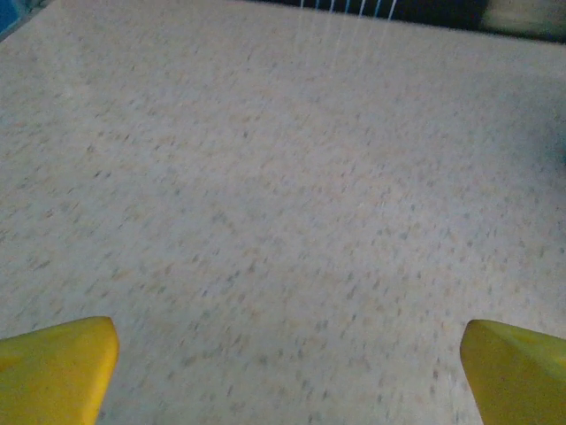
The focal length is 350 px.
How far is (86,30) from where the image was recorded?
32.1cm

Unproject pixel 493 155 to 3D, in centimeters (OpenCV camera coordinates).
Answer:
(16.4, -4.4, 26.5)

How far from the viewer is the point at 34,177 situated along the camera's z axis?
204 millimetres

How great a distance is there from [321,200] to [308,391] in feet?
0.361

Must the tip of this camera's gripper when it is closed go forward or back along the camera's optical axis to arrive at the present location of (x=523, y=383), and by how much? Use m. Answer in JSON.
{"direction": "back", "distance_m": 0.023}

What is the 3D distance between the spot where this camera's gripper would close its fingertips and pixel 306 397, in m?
0.069

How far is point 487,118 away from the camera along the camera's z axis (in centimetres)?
29.8

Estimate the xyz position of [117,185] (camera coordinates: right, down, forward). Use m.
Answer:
(-0.100, -0.016, 0.207)

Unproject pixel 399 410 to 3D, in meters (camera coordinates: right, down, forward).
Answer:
(0.050, 0.085, 0.146)

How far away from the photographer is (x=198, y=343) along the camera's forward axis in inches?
6.08

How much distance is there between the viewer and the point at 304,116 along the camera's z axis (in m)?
0.270

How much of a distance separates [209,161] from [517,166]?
23.0 centimetres

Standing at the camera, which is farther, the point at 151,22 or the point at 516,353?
the point at 151,22

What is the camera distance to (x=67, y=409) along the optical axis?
75mm

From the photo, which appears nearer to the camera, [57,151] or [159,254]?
[159,254]

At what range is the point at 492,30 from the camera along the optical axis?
1.437ft

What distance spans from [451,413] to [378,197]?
0.124 metres

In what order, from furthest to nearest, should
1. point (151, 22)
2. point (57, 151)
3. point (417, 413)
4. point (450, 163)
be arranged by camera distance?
point (151, 22), point (450, 163), point (57, 151), point (417, 413)

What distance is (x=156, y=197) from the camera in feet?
0.670

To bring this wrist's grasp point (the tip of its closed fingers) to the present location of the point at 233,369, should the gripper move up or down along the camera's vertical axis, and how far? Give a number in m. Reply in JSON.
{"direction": "down", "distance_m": 0.034}

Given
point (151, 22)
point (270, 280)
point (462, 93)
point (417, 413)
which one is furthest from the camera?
point (151, 22)

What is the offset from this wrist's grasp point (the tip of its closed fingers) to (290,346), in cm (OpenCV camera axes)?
(0.2, 2.8, 6.5)

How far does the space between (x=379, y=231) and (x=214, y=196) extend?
0.334ft

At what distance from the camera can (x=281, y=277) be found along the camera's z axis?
0.590 feet

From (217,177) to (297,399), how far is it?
134mm

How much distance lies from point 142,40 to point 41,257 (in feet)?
0.773
